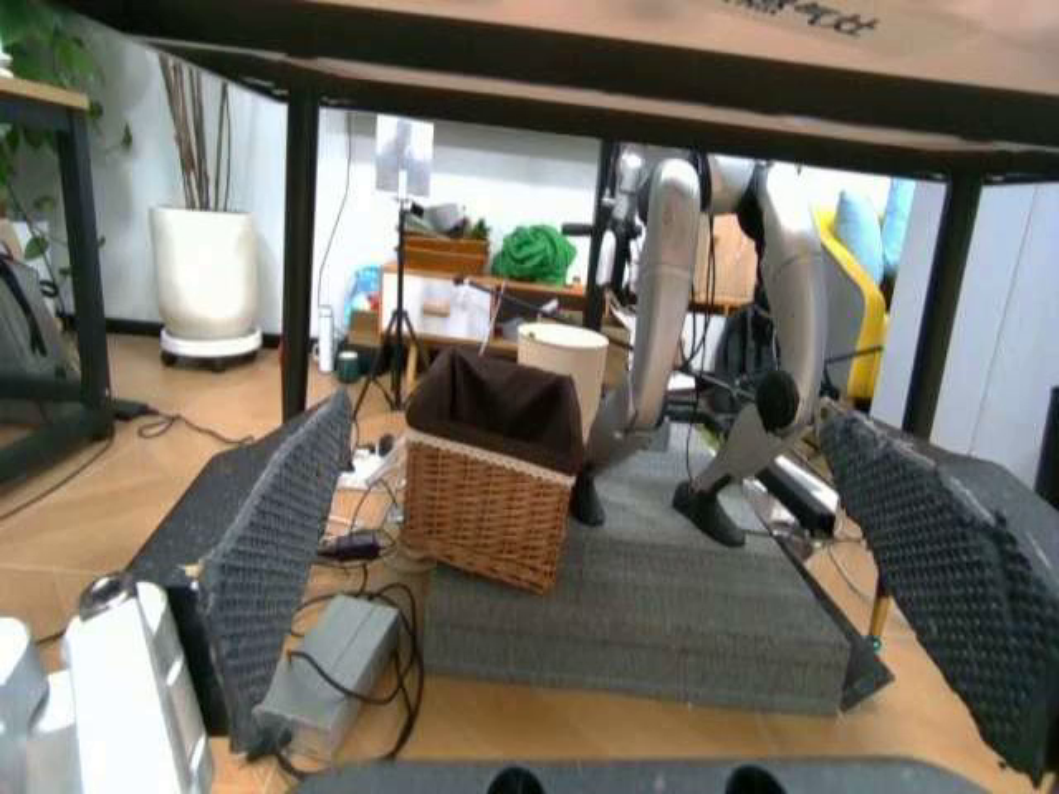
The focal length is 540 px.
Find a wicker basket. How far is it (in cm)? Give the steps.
Position in the image: (483, 511)
Edge pixels: (406, 491), (563, 535)
Size in pixels = √((563 - 406)² + (535 - 491)²) = 163 px
Real size ≈ 29.1 cm
Distance = focal length · real size / size in pixels = 540 · 29.1 / 163 = 96.4 cm
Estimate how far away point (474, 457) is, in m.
0.937
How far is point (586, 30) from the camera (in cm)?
52.5
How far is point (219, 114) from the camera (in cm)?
229.9
